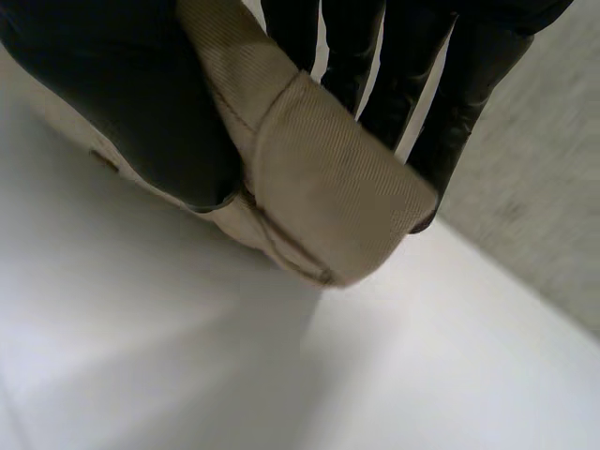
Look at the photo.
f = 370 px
- nearest to cam (the table at x=187, y=356|the point at x=67, y=205): table at x=187, y=356
- measured distance the point at x=381, y=314 to the table at x=187, y=356 (mm): 162
- larger camera distance the point at x=533, y=268 or the point at x=381, y=314: point at x=533, y=268
- range to the point at x=49, y=187 (mm): 226
- the point at x=168, y=427 depth value (mm): 151
- farther one between the point at x=562, y=420 and the point at x=531, y=66: point at x=531, y=66
- direct distance the point at x=49, y=187–the point at x=168, y=427 (mm): 165
